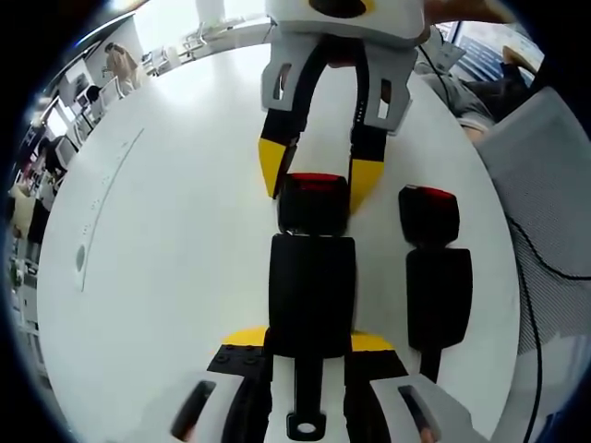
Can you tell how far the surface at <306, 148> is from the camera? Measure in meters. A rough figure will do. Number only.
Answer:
0.18
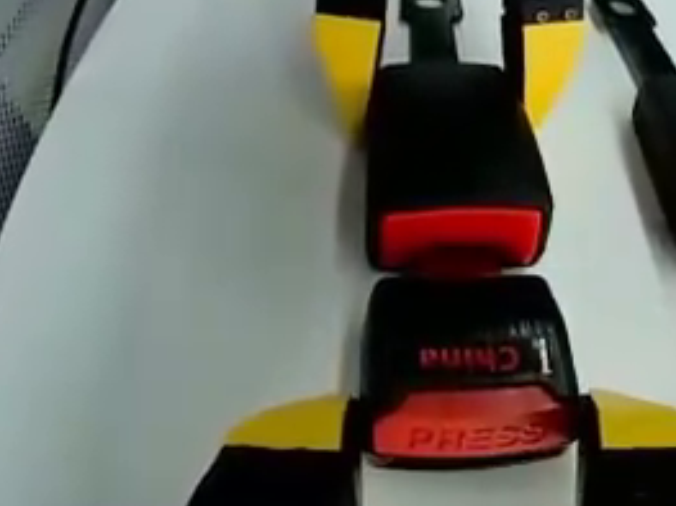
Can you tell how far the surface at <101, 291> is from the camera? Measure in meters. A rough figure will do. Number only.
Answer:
0.17
